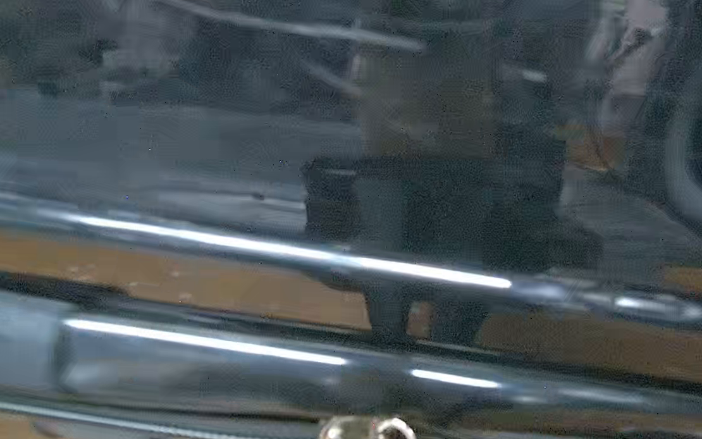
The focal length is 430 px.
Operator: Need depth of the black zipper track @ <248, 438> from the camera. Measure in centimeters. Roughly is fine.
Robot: 10 cm
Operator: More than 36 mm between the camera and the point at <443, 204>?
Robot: yes
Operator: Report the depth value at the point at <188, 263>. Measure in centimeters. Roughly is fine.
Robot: 9 cm
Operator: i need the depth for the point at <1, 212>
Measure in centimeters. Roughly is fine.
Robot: 9 cm
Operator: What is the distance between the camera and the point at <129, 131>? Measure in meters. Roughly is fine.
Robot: 0.08 m
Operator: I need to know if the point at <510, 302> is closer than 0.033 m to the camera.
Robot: no
